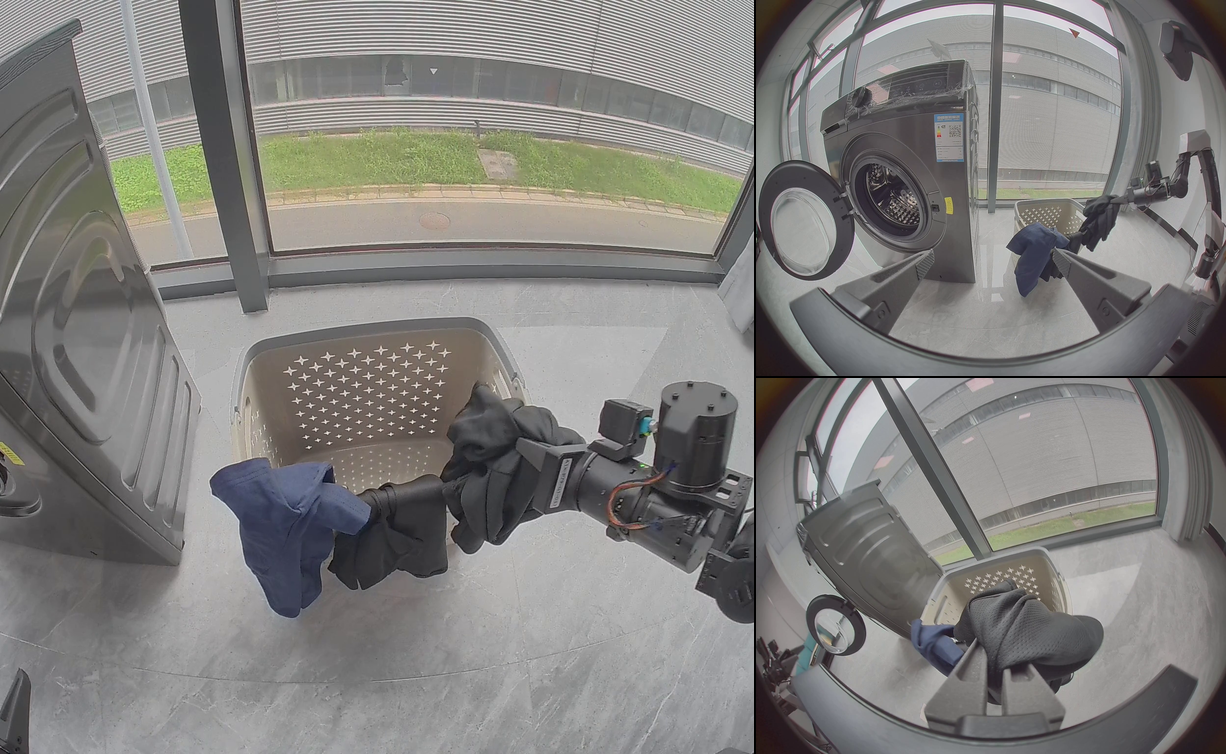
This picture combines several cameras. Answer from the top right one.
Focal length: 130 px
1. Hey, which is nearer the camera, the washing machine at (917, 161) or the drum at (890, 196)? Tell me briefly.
the washing machine
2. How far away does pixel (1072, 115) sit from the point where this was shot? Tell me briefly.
Roughly 94.5 cm from the viewpoint.
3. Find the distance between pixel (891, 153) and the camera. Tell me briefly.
That's 27.8 cm.
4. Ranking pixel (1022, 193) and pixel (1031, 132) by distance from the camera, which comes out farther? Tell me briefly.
It would be pixel (1022, 193).
